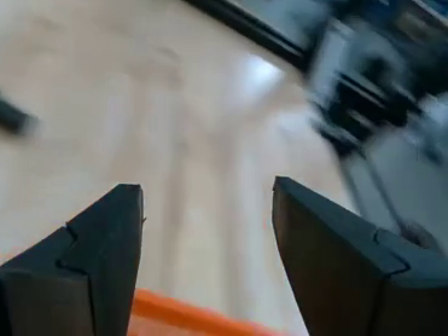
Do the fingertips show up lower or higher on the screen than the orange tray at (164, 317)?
Higher.
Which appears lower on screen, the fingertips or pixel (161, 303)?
Pixel (161, 303).
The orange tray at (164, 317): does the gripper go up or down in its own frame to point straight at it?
Down.
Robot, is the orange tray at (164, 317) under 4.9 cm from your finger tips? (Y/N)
N.
